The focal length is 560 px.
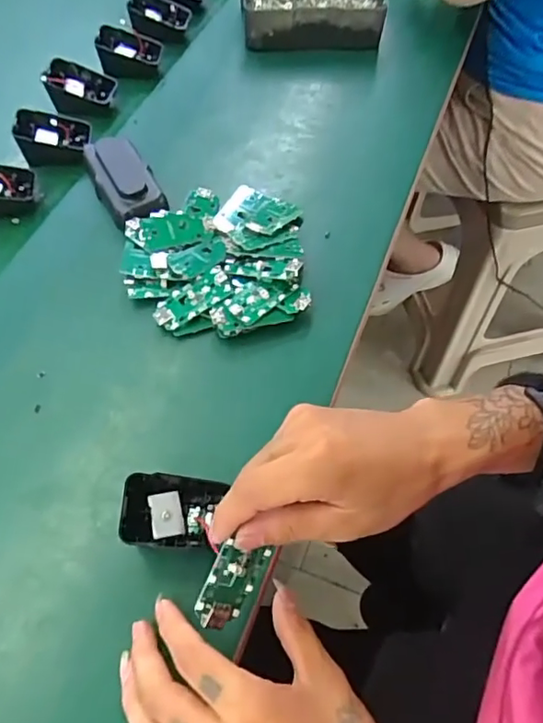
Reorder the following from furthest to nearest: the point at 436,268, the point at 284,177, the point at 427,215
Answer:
the point at 427,215, the point at 436,268, the point at 284,177

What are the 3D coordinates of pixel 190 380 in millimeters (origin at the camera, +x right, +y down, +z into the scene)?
(-61, 14, 422)

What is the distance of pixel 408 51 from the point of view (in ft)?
2.25

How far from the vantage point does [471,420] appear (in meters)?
0.33

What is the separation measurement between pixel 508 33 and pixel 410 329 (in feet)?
2.14

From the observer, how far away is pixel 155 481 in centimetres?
35.1

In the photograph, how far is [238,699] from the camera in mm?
267

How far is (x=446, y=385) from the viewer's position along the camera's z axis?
1219mm

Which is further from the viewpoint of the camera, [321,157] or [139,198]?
[321,157]

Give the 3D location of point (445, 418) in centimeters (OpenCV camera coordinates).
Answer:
(10.3, 3.4, 32.7)

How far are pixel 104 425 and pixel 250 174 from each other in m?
0.29

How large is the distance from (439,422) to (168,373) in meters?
0.20

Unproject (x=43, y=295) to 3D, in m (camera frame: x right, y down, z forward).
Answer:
(-0.188, -0.054, 0.459)

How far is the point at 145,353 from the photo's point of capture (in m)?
0.43

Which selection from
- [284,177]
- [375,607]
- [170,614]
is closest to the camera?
[170,614]

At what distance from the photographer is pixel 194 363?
1.410 feet

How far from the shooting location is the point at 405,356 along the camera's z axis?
1.25m

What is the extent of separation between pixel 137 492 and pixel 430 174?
688mm

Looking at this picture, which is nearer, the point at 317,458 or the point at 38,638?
the point at 317,458

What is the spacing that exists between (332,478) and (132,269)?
270 millimetres

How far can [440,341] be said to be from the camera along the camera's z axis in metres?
1.19

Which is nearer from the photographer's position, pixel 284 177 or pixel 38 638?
pixel 38 638
